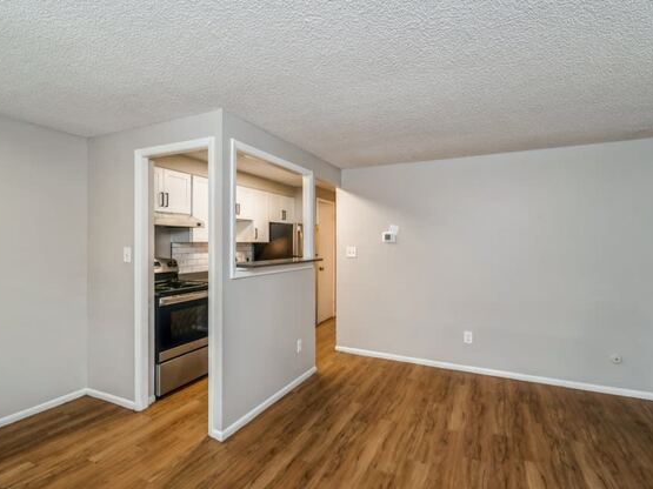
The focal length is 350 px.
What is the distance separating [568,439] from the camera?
8.43 ft

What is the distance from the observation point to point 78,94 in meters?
2.13

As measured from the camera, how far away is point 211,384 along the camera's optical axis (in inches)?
96.0

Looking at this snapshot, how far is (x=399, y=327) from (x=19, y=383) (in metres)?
3.59

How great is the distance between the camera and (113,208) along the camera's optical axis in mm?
2902

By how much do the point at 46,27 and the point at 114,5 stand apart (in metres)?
0.41

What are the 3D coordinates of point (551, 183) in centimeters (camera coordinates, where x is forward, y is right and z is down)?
(354, 219, -59)

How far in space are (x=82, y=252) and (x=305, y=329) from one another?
2.18 meters

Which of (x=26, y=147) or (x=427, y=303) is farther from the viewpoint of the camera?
(x=427, y=303)

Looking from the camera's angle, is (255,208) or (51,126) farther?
(255,208)

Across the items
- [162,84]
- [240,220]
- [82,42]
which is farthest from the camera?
[240,220]

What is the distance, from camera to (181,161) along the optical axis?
3.59 meters

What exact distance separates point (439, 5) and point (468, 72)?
2.15 feet

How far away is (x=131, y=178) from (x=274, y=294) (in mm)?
1536

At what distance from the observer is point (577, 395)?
10.9 ft

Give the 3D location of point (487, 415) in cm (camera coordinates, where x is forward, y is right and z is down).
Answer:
(289, 129, 138)

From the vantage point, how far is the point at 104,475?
200 cm

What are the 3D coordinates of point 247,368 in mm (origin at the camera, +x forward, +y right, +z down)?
(2684, -618, 964)

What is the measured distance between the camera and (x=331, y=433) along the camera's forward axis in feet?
8.38

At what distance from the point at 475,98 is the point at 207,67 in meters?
1.66

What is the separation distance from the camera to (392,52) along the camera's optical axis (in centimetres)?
171

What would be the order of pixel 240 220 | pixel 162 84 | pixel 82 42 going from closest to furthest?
pixel 82 42, pixel 162 84, pixel 240 220

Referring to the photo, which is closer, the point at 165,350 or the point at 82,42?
the point at 82,42
